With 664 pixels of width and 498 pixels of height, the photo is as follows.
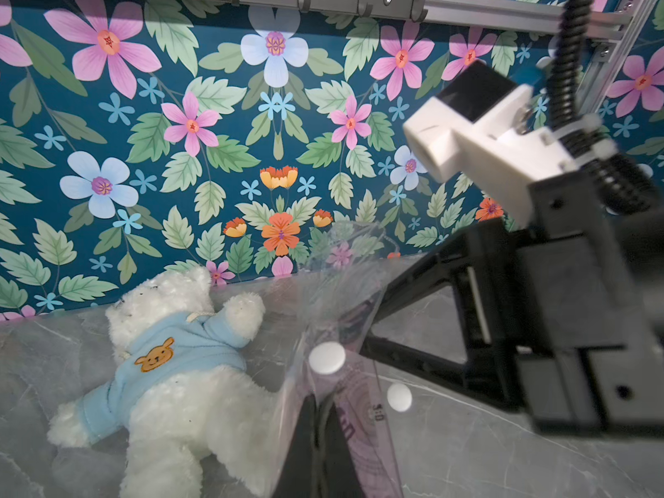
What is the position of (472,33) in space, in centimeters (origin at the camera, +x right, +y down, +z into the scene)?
(21.8, -31.4, 44.1)

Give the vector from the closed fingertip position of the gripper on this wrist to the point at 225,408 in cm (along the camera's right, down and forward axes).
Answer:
(-9.3, 8.4, 15.3)

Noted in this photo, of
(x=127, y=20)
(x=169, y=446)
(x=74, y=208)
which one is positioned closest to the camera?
(x=169, y=446)

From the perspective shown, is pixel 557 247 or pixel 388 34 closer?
pixel 557 247

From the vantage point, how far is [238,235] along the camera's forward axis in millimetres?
484

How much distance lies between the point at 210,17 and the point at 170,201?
0.234 metres

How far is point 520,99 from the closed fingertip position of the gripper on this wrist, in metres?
0.146

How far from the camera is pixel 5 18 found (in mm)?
276

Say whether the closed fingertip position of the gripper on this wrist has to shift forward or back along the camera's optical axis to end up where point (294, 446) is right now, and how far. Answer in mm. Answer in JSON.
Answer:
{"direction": "back", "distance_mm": 25}

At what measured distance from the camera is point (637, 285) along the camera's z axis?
8.6cm

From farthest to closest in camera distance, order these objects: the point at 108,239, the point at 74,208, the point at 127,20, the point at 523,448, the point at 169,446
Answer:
the point at 108,239 → the point at 74,208 → the point at 523,448 → the point at 127,20 → the point at 169,446

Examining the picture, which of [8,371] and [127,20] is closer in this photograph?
[127,20]

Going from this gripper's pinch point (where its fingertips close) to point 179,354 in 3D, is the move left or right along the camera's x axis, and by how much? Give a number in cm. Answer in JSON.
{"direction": "left", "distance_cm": 15.1}

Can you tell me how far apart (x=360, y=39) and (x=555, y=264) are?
1.358ft

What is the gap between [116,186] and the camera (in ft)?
1.262

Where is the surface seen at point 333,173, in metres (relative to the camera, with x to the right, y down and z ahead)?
(0.000, -0.123, 0.486)

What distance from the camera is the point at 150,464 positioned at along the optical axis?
0.223m

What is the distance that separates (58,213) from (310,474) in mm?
504

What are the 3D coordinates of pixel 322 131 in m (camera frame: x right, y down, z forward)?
(-0.016, -0.175, 0.443)

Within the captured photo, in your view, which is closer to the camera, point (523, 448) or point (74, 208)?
point (523, 448)

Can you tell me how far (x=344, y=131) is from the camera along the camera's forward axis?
45.6 cm

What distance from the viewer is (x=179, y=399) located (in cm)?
25.8

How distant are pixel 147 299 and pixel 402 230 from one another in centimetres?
47.5

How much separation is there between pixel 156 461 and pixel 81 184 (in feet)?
1.152

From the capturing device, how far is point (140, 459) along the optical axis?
8.90 inches

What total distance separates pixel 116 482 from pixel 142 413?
84 millimetres

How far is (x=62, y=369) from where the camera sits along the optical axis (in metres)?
0.349
